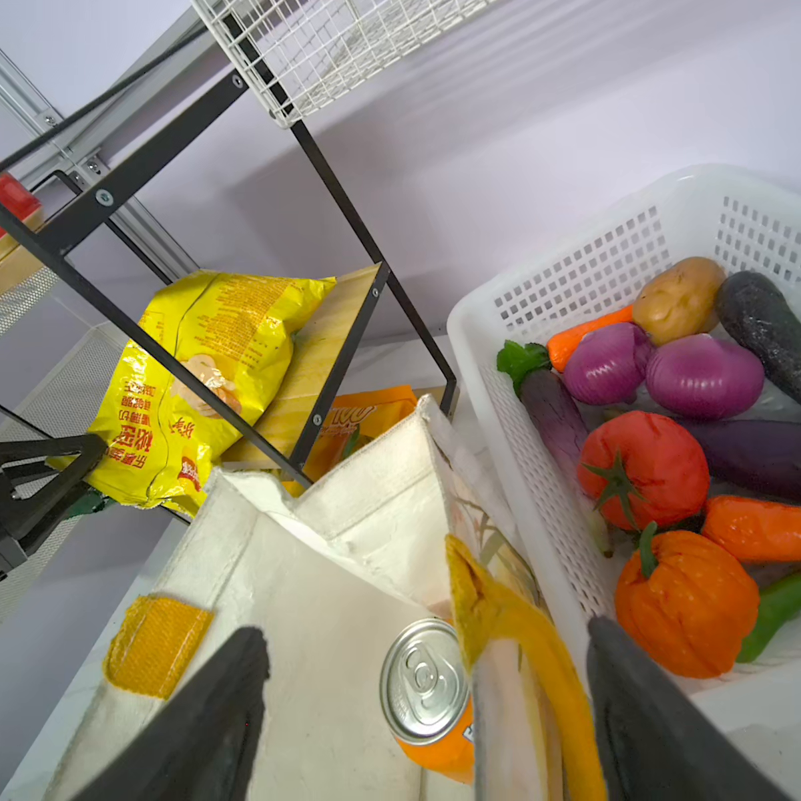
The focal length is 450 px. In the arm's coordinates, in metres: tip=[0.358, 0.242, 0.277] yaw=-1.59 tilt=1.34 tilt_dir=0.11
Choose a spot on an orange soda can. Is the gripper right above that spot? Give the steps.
Orange soda can: at (424, 685)
Going straight down, the gripper lands at: (494, 703)
Gap right in the image ~ -0.074 m
Gap up in the image ~ 0.040 m
Image right, in the arm's axes = (cos(yaw), sin(yaw)) = (cos(-1.59), sin(-1.59)) = (-0.019, -1.000)
Image up, in the arm's axes = (-sin(yaw), cos(yaw)) = (1.000, -0.019)
Move = gap right * image right + gap up * image up = -0.074 * (-0.019, -1.000) + 0.040 * (1.000, -0.019) = (0.041, 0.073) m
Goal = tip + move = (0.358, 0.242) + (0.041, 0.073) = (0.399, 0.315) m
Length of the move = sqrt(0.041**2 + 0.073**2) = 0.084 m
Lined up (within 0.02 m)? 0.084 >= 0.02, so no
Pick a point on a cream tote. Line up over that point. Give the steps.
Cream tote: at (313, 611)
Going straight down, the gripper lands at: (494, 703)
Gap right in the image ~ -0.124 m
Gap up in the image ~ 0.074 m
Image right, in the arm's axes = (cos(yaw), sin(yaw)) = (cos(-1.59), sin(-1.59)) = (-0.019, -1.000)
Image up, in the arm's axes = (-sin(yaw), cos(yaw)) = (1.000, -0.019)
Move = gap right * image right + gap up * image up = -0.124 * (-0.019, -1.000) + 0.074 * (1.000, -0.019) = (0.076, 0.123) m
Goal = tip + move = (0.358, 0.242) + (0.076, 0.123) = (0.434, 0.365) m
Length of the move = sqrt(0.076**2 + 0.123**2) = 0.145 m
Lined up before the move (within 0.02 m)? 0.145 >= 0.02, so no
